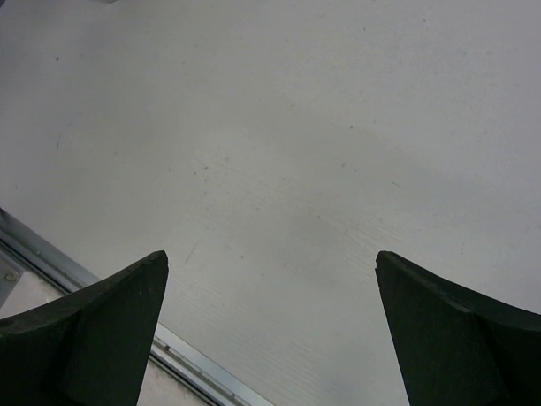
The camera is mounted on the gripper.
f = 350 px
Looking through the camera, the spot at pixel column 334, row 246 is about 38.5 centimeters away.
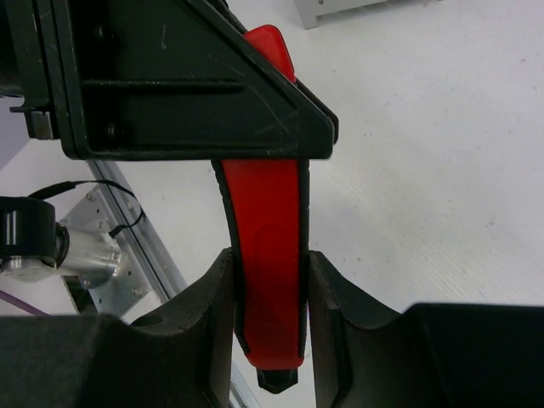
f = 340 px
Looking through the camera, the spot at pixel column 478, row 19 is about 37.8 centimeters away.
